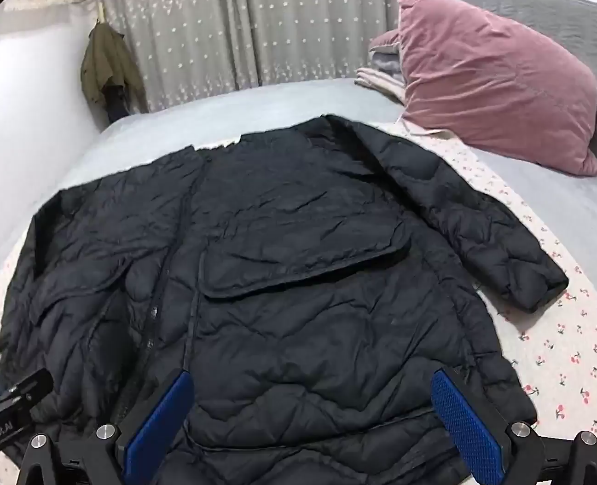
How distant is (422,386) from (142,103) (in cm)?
273.7

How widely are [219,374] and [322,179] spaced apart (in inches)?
11.56

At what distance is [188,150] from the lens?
54.8 centimetres

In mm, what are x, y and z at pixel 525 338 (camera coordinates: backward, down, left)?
(-199, 85, -223)

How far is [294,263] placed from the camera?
0.807 ft

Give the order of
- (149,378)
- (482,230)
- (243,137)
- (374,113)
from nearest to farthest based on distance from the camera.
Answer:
1. (149,378)
2. (482,230)
3. (243,137)
4. (374,113)

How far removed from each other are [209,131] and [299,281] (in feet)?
2.05

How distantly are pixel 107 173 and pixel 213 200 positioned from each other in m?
0.49

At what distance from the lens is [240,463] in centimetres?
14.1

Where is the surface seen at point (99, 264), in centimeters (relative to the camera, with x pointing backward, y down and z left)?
(-27.9, 1.6, 24.0)

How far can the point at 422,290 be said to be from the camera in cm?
21.2

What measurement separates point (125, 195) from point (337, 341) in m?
0.47

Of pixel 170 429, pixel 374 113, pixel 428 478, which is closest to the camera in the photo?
pixel 170 429

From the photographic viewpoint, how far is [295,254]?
255mm

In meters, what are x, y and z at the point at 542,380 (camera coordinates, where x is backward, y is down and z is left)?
(-0.160, 0.113, -0.221)

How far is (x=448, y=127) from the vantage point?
566 mm

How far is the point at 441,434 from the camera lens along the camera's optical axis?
0.14 m

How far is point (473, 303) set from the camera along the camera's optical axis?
197mm

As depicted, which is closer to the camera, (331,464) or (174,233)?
(331,464)

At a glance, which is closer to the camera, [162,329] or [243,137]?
[162,329]

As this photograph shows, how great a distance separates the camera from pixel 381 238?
25.5 centimetres

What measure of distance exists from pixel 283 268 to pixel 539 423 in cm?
26.6

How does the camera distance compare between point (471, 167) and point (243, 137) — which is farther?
point (243, 137)
